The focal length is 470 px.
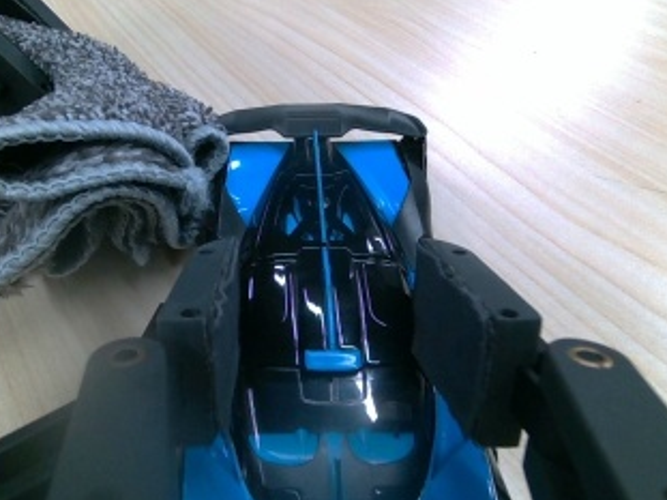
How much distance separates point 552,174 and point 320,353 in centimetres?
13.9

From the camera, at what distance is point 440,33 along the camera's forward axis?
9.79 inches

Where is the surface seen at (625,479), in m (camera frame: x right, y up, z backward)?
(0.029, -0.023, -0.049)

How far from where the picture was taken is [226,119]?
0.140m

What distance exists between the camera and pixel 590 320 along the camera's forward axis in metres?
0.146

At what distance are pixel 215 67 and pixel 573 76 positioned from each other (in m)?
0.169

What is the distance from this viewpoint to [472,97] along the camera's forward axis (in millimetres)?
214

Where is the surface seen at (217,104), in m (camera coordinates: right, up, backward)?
(-0.051, 0.064, -0.202)

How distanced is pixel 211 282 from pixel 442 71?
0.188 meters

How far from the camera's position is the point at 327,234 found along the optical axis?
0.332 feet

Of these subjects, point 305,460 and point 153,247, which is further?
point 153,247

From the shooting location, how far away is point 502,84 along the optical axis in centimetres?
22.2

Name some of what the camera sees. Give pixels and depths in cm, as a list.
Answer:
- glossy blue-and-black toy car (320, 241): 10.0 cm

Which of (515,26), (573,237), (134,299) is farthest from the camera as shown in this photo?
(515,26)

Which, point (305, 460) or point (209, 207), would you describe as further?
point (209, 207)

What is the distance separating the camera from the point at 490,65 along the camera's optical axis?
9.13 inches

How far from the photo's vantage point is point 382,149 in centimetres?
13.6

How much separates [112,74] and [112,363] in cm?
11.1
